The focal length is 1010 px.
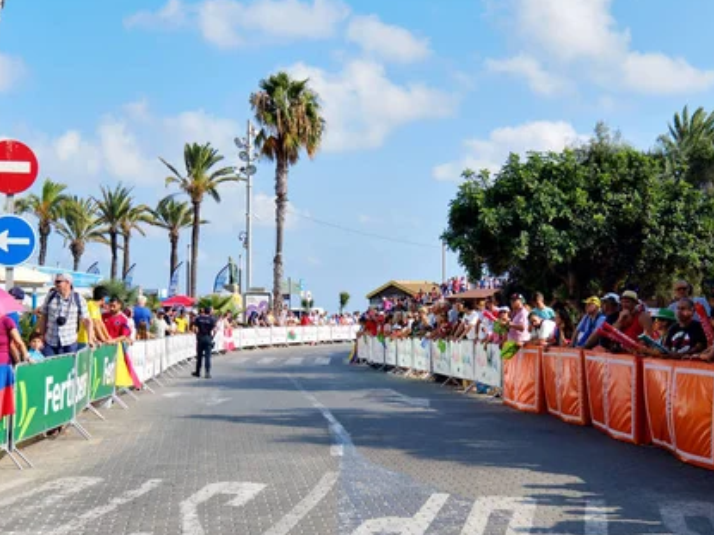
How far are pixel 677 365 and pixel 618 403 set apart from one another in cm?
176

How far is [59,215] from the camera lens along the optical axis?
6418 cm

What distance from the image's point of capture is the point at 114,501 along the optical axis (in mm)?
8202

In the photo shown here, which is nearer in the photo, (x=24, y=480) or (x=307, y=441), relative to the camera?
(x=24, y=480)

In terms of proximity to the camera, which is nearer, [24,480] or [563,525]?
[563,525]

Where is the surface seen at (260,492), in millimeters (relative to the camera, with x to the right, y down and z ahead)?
(-807, 1890, 8476)

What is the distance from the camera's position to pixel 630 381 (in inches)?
475

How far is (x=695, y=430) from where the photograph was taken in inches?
399

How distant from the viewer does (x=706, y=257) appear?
2576 cm

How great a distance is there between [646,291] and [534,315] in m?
12.1

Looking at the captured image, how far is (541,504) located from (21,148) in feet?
24.2

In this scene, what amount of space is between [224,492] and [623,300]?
703cm

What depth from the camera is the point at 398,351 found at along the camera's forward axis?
94.1ft

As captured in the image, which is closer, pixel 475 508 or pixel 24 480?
pixel 475 508

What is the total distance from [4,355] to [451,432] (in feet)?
18.0

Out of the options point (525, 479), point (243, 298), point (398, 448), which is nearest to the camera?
point (525, 479)

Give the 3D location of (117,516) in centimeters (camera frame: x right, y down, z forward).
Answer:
(-178, 186, 755)

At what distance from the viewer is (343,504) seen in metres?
7.89

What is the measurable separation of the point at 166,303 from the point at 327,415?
36.9m

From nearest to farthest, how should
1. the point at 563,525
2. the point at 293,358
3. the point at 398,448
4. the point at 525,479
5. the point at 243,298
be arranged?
the point at 563,525 < the point at 525,479 < the point at 398,448 < the point at 293,358 < the point at 243,298

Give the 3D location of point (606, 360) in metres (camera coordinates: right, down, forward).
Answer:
(3.23, 1.20, 12.97)

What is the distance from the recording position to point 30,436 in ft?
37.1

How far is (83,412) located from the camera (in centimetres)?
1574
